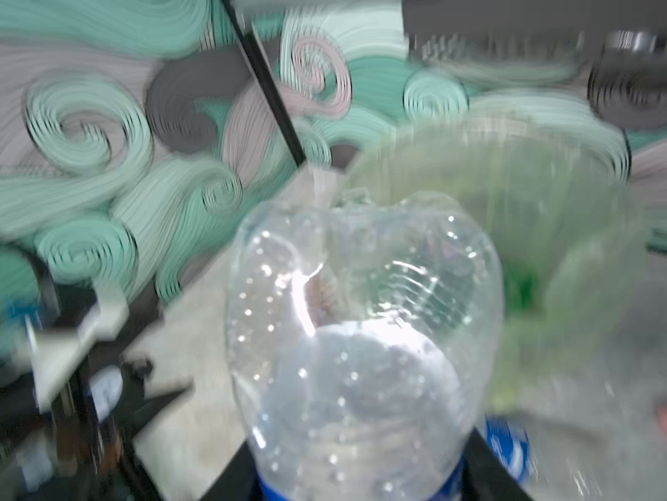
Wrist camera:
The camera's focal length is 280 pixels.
How far away does the point at (224, 211) sit from the point where this was shot?
Looks like 800 mm.
Can you tell me which is farther away, the point at (472, 26) or the point at (272, 65)?
Looks like the point at (272, 65).
Give me the depth of the point at (221, 30).
Roughly 653 mm from the viewpoint.
Camera distance of the point at (264, 445)?
Approximately 65 mm.
What is the depth value of the point at (275, 79)?
Looks like 750 mm.
How far apart are the point at (478, 76) and the point at (275, 79) in real space, point to point?
It's about 514 mm.
What depth would a depth sensor at the camera report for the point at (478, 76)?
450 mm or so.
